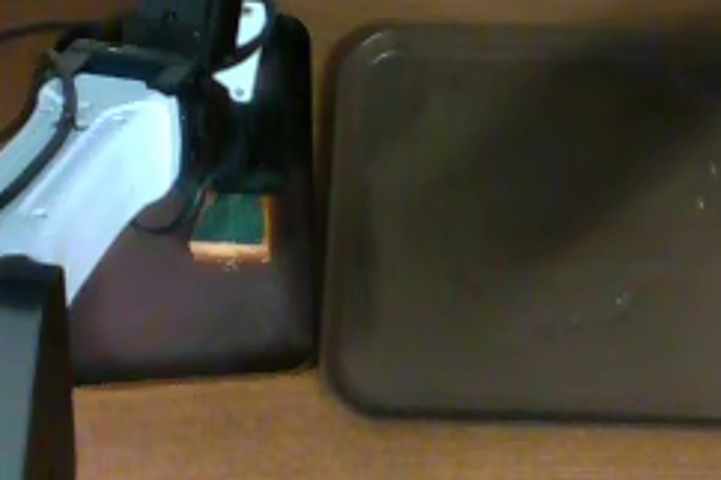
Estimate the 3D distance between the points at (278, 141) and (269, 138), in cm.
0.6
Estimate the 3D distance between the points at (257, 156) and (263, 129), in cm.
1.7
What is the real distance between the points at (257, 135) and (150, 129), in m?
0.22
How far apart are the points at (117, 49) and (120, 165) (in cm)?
10.0
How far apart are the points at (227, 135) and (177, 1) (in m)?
0.09
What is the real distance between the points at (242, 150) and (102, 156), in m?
0.26
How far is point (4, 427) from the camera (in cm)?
48.3
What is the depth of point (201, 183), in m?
0.86
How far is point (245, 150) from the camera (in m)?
0.86
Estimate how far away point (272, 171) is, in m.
0.86
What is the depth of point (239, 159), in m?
0.85
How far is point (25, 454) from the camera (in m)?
0.48
